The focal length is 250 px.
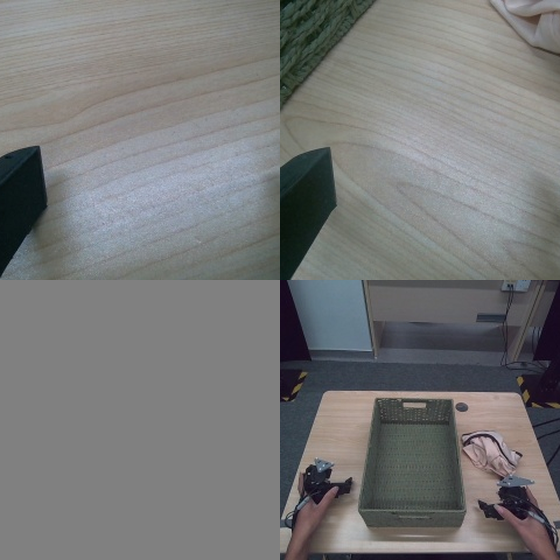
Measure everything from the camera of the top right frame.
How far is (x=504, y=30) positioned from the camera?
0.14 m

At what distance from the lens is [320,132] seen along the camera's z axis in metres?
0.13

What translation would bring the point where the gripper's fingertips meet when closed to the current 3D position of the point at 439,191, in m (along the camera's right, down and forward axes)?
(-0.004, 0.017, 0.000)

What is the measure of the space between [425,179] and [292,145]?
0.223 ft

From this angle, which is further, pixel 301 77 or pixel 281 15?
pixel 301 77

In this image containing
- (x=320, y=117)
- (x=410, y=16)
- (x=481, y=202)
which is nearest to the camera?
(x=481, y=202)

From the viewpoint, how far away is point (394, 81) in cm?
13.6

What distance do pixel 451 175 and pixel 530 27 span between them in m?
0.10

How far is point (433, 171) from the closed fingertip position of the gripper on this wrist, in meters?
0.01

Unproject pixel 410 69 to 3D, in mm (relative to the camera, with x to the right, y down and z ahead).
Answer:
(-5, -38, 138)

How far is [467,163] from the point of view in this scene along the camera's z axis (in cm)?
11.6

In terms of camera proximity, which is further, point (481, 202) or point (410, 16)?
point (410, 16)

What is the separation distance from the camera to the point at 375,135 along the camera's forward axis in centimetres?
12.5

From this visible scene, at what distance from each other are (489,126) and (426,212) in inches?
1.99

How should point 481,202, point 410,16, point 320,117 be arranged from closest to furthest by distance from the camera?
point 481,202
point 320,117
point 410,16

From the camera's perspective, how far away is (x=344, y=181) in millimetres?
117

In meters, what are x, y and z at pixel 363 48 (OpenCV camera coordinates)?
(-0.032, -0.053, 0.146)

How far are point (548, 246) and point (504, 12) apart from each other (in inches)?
4.98

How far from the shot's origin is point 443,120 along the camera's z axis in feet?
0.41

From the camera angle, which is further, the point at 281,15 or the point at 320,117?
the point at 320,117

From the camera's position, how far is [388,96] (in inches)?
5.23

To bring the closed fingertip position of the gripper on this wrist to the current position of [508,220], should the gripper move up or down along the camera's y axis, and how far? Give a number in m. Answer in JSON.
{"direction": "down", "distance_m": 0.028}

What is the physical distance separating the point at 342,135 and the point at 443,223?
6.4cm

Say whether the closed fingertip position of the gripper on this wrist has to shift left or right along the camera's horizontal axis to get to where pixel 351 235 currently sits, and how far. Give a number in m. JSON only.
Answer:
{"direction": "left", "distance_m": 0.041}

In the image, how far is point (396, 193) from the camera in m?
0.11

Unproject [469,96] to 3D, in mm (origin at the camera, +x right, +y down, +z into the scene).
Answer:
(25, -22, 129)
